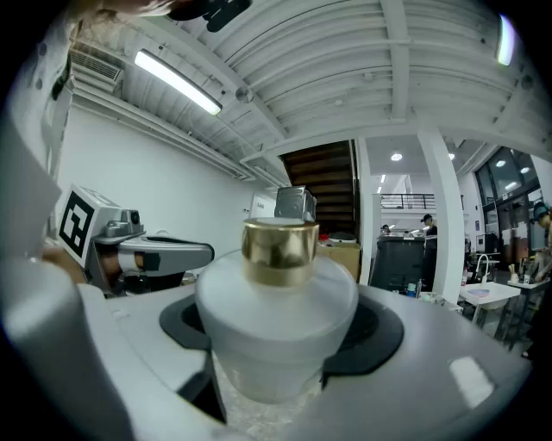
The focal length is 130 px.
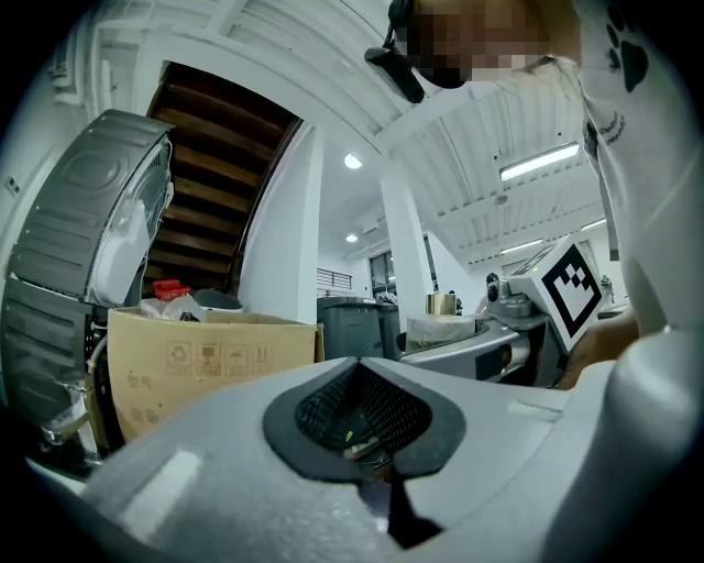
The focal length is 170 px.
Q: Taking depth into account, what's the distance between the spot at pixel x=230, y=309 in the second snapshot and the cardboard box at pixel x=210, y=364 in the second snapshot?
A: 3.2 ft
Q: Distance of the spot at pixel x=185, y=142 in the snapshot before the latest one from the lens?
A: 5.7 ft
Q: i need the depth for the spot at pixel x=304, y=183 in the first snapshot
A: 8.6 ft
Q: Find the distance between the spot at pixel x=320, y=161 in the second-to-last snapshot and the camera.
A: 7.3 ft
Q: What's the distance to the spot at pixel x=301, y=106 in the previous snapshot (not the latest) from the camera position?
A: 4.6 ft
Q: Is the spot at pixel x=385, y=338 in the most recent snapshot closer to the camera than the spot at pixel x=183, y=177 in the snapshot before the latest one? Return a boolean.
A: true
